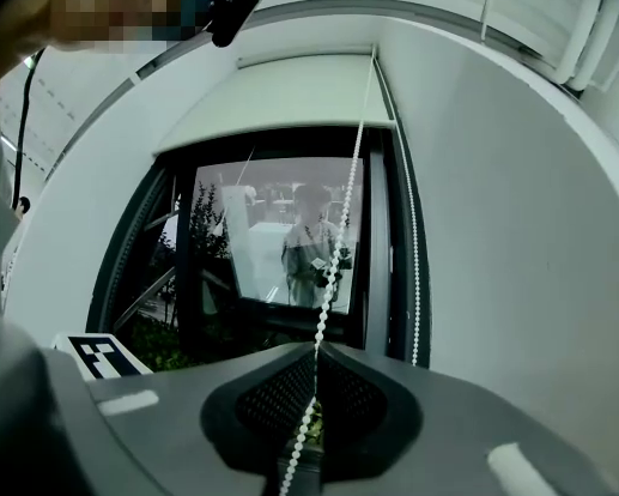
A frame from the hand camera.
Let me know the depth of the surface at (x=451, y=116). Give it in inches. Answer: 6.4 inches
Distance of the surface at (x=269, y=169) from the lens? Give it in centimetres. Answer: 55.3 centimetres
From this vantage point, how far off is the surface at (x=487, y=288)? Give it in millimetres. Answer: 110 millimetres
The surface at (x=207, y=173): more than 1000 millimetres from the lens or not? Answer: No
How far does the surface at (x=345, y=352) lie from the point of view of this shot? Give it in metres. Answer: 0.086 metres
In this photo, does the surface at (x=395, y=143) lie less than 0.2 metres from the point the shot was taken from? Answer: No
